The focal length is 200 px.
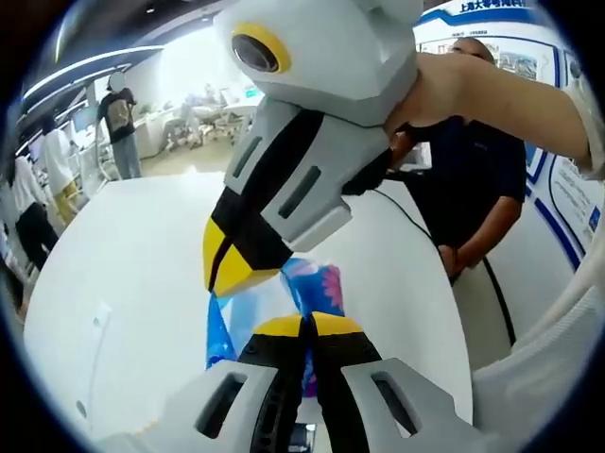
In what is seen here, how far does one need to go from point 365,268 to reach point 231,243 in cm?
23.2

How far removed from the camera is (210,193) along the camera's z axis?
0.428 metres

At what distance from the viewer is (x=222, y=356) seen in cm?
9.2

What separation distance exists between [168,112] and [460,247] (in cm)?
455.3

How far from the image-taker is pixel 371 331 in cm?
21.6

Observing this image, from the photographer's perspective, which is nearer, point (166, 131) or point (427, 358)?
point (427, 358)

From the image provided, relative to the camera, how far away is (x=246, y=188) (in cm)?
10.3

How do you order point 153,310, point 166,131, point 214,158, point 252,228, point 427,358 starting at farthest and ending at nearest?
point 166,131
point 214,158
point 153,310
point 427,358
point 252,228

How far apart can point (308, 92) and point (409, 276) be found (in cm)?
29.5

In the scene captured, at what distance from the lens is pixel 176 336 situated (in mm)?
191

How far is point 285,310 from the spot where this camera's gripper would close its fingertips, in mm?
131

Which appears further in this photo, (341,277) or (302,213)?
(341,277)

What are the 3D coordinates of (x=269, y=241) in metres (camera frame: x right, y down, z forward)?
(-0.019, 0.008, 0.093)

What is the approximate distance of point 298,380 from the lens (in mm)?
58

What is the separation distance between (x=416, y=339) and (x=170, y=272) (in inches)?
15.01

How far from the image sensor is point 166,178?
496 millimetres

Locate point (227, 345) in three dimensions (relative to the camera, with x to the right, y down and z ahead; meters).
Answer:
(-0.050, 0.074, 0.098)

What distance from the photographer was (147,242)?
0.308m

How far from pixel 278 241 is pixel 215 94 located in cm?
374.1

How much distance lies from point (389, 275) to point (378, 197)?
205 mm

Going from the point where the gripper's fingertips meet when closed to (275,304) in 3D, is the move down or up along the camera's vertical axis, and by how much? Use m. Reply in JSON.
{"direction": "down", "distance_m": 0.053}

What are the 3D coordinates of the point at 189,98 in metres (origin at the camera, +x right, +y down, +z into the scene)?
(-2.247, -2.364, 2.661)

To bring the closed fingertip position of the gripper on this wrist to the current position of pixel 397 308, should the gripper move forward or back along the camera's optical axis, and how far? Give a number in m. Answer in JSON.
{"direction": "forward", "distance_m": 0.115}

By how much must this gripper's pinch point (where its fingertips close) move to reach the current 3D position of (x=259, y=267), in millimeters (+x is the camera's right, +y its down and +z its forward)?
(-22, -30, -31)

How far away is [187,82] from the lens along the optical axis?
2.739 metres

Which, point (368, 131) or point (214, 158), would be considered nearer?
point (368, 131)

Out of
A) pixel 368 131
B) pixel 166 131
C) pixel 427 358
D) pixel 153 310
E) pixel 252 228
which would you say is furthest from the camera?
pixel 166 131
